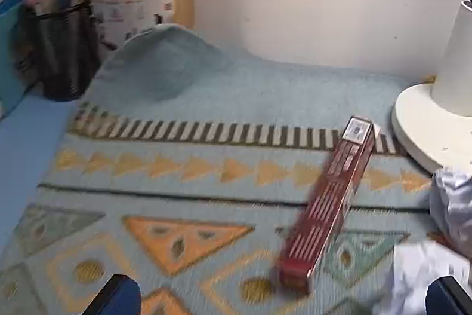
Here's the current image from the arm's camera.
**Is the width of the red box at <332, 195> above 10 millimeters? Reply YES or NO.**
YES

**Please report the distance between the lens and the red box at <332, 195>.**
approximately 22.1 centimeters

